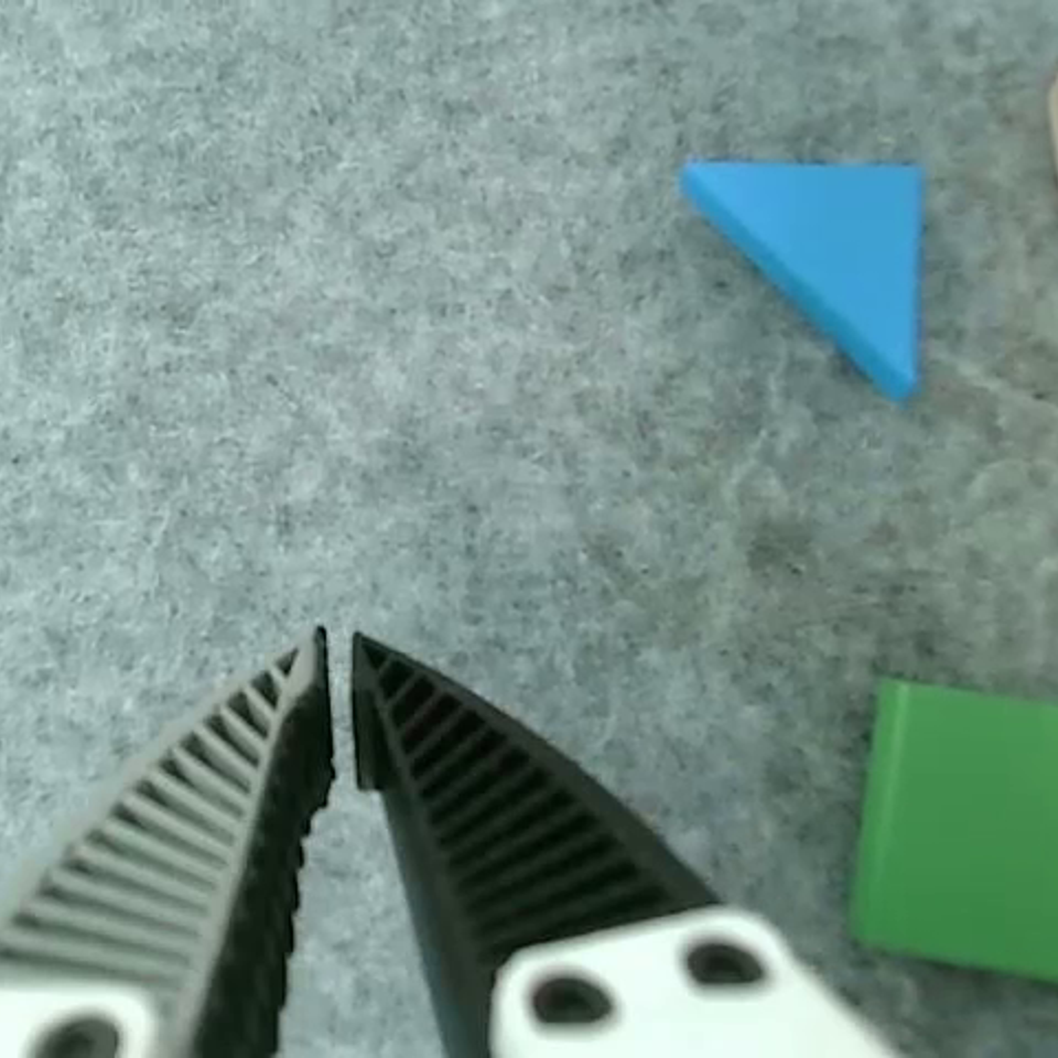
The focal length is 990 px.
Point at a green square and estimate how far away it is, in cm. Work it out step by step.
Pixel: (1001, 858)
Edge pixels: (994, 968), (1031, 704)
Size in the image = √((1031 - 994)² + (968 - 704)²) = 267 px
True size ≈ 3.4 cm
Distance = focal length × true size / size in the image = 990 × 3.4 / 267 = 12.6 cm
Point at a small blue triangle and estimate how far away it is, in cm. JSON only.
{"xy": [829, 232], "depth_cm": 14.7}
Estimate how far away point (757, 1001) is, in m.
0.071
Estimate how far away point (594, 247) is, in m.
0.163
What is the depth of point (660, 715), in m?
0.149
